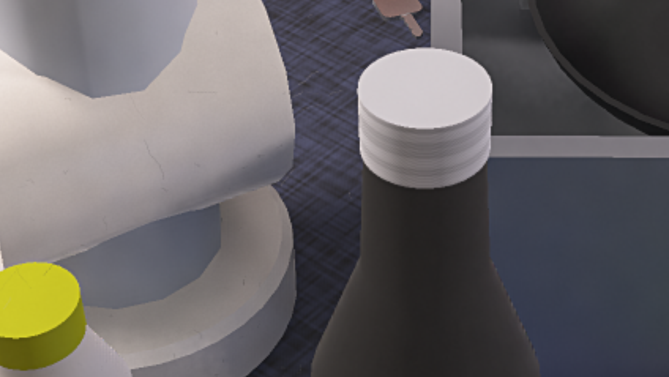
distant one of the spot at (508, 259), the bottle near (425, 314): spot at (508, 259)
the spot at (276, 218) distance to camera (millimeters): 586
true distance the spot at (463, 272) to the bottle near (425, 314) (millimeters): 14
deeper object, the spot at (310, 147) vs the spot at (434, 242): spot at (310, 147)
the spot at (463, 272) depth estimate (millimeters): 345
